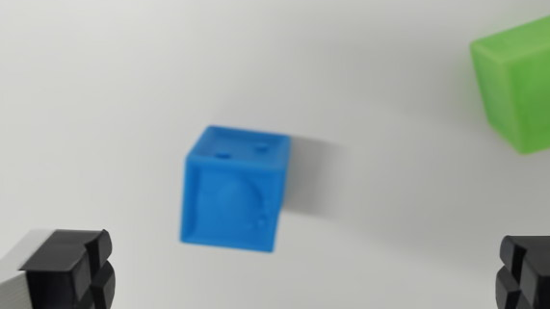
A speaker who always confuses left and right asks for 'the right one' of the blue cube located at <236, 167> and the green block located at <546, 78> in this picture. Which do they actually want, the green block located at <546, 78> or the blue cube located at <236, 167>?
Answer: the blue cube
From the camera's view, which way should the blue cube located at <236, 167> not be slid if it is meant to get closer to the green block located at <546, 78> sideways: right or left?
Answer: left
Starting a slow downward pan at the top of the picture, which would a viewer see before the other: the green block located at <546, 78> or the blue cube located at <236, 167>?
Answer: the green block
